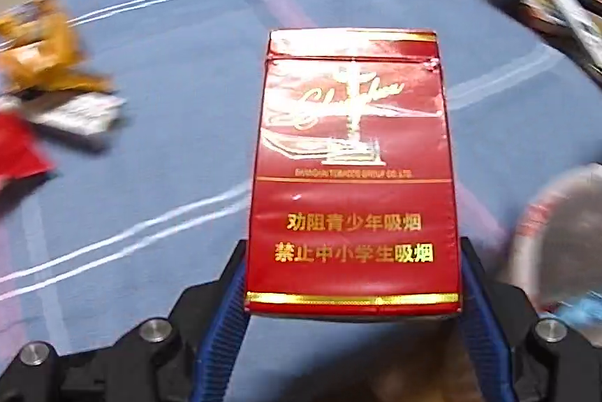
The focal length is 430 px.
Q1. the red wrapper near column 351, row 220 broader than 3 centimeters
A1. yes

Q2. Give me the range from the camera to the red wrapper near column 351, row 220. Give it in cm. Leave out the unit.
A2. 10.7

